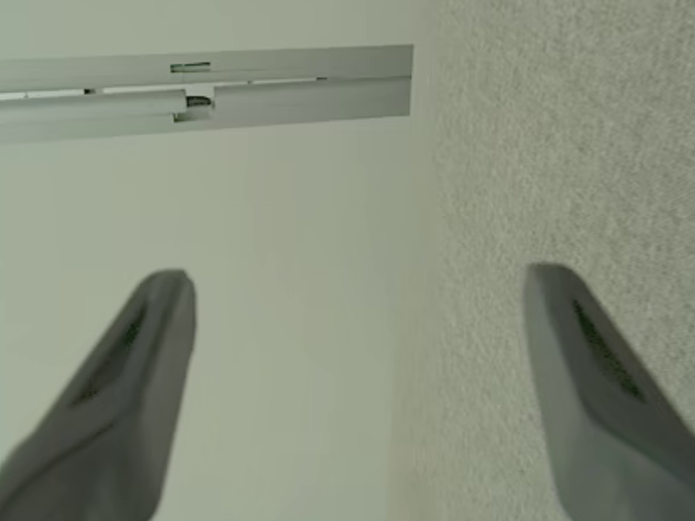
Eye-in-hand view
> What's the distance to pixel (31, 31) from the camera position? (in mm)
701 mm
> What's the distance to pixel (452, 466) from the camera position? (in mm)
396 mm
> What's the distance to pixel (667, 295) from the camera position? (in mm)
198 mm
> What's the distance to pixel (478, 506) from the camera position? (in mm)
355 mm
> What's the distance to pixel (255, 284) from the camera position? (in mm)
891 mm
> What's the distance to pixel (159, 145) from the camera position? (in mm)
775 mm
